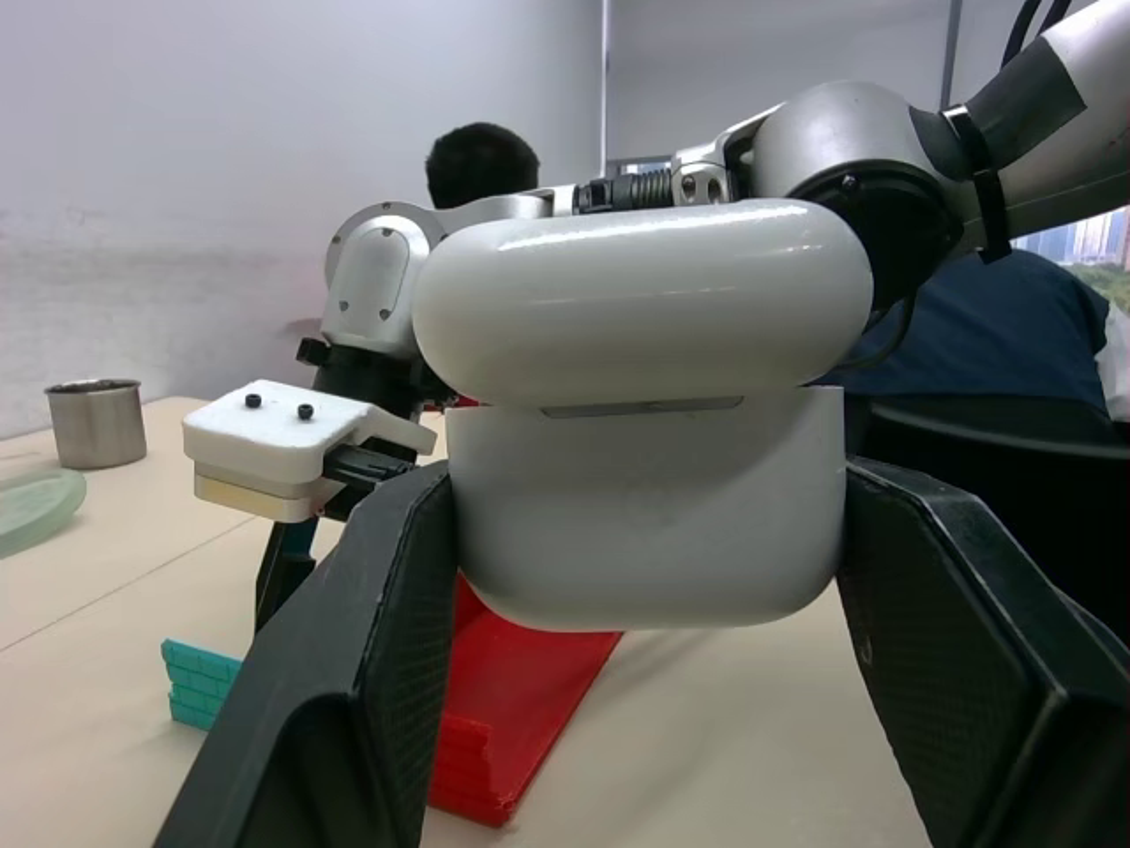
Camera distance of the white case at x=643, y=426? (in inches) Somewhere near 3.4 inches.
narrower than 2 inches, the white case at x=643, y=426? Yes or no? Yes.
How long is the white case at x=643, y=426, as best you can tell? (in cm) 5.0 centimetres, roughly.
